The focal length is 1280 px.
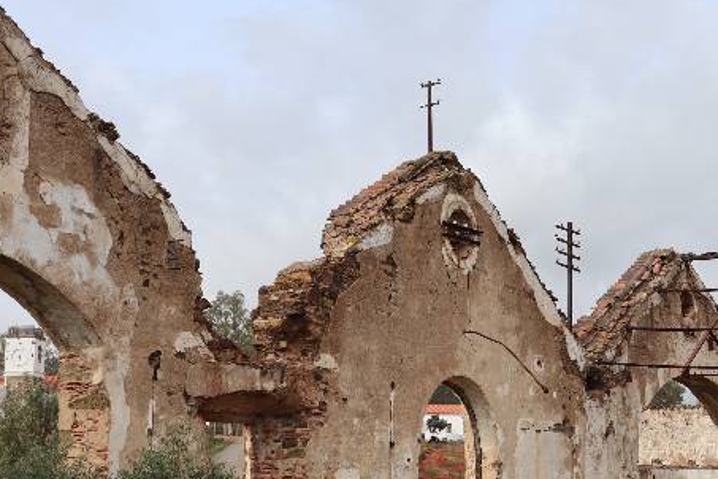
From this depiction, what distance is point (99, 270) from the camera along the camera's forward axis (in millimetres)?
12928

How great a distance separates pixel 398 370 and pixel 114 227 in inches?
189

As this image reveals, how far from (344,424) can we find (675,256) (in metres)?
10.3

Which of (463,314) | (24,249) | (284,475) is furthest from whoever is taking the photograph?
(463,314)

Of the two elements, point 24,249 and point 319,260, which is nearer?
point 24,249

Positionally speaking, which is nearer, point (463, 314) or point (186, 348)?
point (186, 348)

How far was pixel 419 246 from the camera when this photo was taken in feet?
56.5

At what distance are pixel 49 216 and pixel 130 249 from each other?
0.99 metres

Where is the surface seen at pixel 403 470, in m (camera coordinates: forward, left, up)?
(16.31, -0.57, -2.95)

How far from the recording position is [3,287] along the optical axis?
1290 cm

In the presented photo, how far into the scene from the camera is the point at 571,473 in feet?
65.3

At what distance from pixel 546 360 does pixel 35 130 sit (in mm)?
9777

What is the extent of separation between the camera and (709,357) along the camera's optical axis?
2439 cm

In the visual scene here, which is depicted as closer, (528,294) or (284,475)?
(284,475)

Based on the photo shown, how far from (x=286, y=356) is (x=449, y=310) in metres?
3.43

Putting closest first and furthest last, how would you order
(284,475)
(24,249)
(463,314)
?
(24,249)
(284,475)
(463,314)

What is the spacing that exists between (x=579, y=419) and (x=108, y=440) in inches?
387

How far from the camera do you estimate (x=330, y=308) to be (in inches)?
609

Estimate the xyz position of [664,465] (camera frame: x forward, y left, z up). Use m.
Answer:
(35.26, -8.58, -6.34)

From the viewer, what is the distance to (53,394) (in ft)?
110

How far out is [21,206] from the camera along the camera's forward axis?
40.5 feet

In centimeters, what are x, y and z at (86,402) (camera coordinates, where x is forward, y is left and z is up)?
(1263, 263, -158)

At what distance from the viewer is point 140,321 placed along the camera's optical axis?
13186mm
